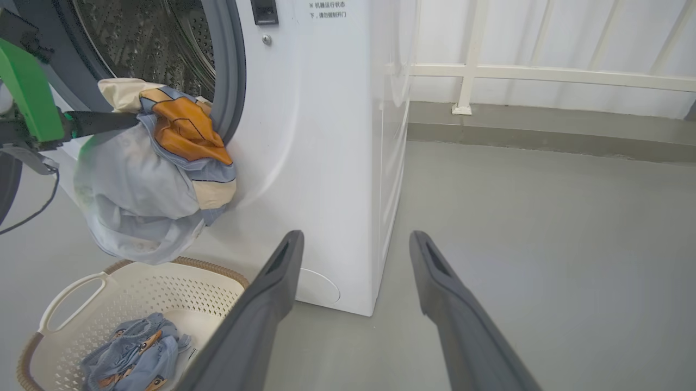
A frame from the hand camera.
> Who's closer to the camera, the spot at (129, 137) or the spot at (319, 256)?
the spot at (129, 137)
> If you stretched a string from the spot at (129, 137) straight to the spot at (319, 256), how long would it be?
0.253 meters
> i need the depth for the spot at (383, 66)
0.240 meters
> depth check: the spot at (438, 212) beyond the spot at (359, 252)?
yes
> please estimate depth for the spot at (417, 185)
0.775 meters
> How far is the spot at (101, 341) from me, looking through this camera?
0.404 meters
